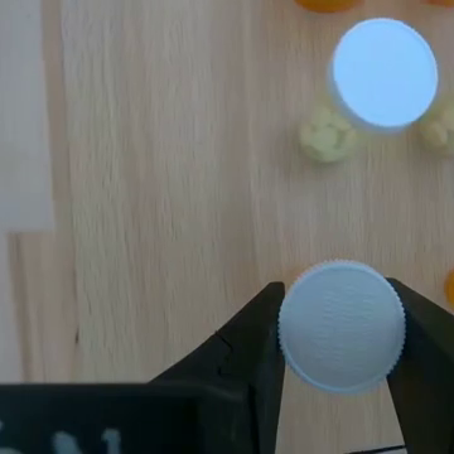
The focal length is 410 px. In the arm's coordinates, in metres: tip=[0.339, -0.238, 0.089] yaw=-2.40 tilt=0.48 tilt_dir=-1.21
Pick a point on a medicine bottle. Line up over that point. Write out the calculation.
Medicine bottle: at (342, 324)
Spot straight below the gripper: (327, 299)
Offset right in the picture ≈ -0.004 m
Offset up in the picture ≈ -0.003 m
Picture right, in the arm's axes = (cos(yaw), sin(yaw)) = (cos(-2.40), sin(-2.40)) = (-0.737, -0.675)
Picture up, in the arm's axes = (-sin(yaw), cos(yaw)) = (0.675, -0.737)
Move = offset right * picture right + offset up * picture up = -0.004 * (-0.737, -0.675) + (-0.003) * (0.675, -0.737) = (0.001, 0.005) m
New position = tip + move = (0.339, -0.238) + (0.001, 0.005) = (0.340, -0.233) m
Length of the move = sqrt(0.001^2 + 0.005^2) = 0.005 m
Already lined up (within 0.02 m)? 0.005 < 0.02, so yes
